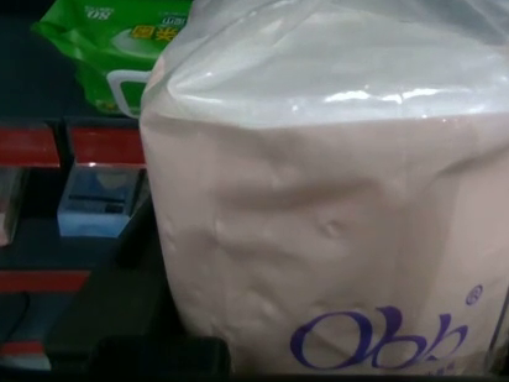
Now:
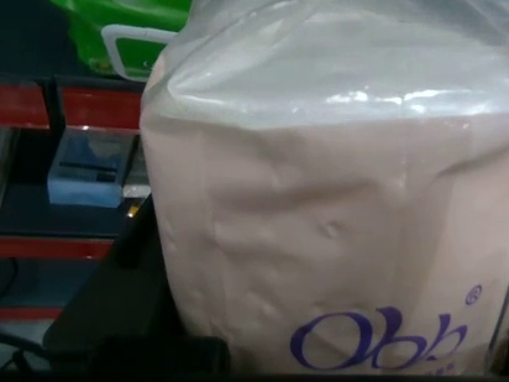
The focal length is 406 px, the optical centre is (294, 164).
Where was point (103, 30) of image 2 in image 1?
[108, 75]
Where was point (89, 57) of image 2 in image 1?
[96, 99]
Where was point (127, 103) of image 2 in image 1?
[133, 139]
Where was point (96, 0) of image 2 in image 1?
[102, 49]
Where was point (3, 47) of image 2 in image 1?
[15, 93]
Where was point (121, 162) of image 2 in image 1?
[129, 193]
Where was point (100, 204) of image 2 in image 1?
[109, 235]
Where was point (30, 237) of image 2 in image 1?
[41, 271]
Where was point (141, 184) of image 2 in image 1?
hidden
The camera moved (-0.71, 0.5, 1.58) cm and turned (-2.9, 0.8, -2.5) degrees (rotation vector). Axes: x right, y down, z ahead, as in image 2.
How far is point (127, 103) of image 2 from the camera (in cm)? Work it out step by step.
Match in image 1: (133, 139)
Lens distortion: small
With the camera's turn undone = (133, 139) rotated by (2.9, -0.8, 2.5) degrees = (127, 111)
Parallax in y = 111 - 103 = 8 px, too small to triangulate
Depth by eye: about 34.5 cm
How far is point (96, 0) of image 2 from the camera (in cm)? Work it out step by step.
Match in image 1: (102, 49)
Lens distortion: small
With the camera's turn undone = (102, 49) rotated by (2.9, -0.8, 2.5) degrees = (98, 17)
Parallax in y = 17 - 0 = 17 px
Pixels from centre = 17 - 164 = -147 px
Depth = (focal length * move down - pixels from centre * move ahead) / parallax = (406 * 0.5 - (-147) * 1.58) / 17 = (203 - (-232.26)) / 17 = 435.26 / 17 = 25.6 cm
